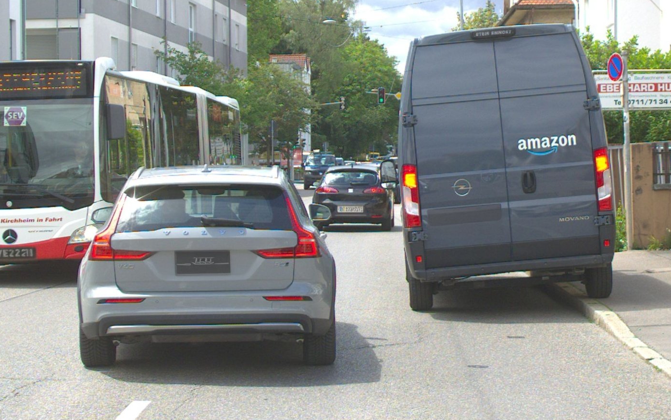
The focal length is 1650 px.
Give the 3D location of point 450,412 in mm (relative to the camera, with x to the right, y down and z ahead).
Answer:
(698, 1220, 10015)

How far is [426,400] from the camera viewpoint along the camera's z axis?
1070 centimetres

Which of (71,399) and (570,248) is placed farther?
(570,248)

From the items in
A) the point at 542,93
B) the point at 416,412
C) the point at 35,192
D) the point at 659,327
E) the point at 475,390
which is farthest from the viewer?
the point at 35,192

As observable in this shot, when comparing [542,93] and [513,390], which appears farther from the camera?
[542,93]

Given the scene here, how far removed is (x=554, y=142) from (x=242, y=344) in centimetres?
537

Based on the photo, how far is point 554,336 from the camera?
47.1 ft

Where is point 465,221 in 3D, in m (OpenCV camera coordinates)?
(1.24, 0.10, 15.78)

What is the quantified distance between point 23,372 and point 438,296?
5.46 meters

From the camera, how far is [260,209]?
42.0 ft

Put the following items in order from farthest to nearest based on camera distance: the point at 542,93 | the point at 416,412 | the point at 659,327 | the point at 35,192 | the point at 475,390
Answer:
the point at 35,192, the point at 542,93, the point at 659,327, the point at 475,390, the point at 416,412

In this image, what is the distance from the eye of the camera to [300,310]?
10.9 metres

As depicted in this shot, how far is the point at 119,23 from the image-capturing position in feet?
206

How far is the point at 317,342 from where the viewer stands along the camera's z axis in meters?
11.2

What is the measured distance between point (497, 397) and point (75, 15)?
5227 cm

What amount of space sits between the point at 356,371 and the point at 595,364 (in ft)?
5.98

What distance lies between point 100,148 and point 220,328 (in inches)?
480

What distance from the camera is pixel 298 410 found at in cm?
1024

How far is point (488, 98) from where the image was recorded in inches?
620

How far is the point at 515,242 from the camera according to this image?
15754mm

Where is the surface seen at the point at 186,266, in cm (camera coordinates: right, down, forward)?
(-99, 37, 1096)

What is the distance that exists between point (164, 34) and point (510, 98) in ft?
181

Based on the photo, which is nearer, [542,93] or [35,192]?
[542,93]
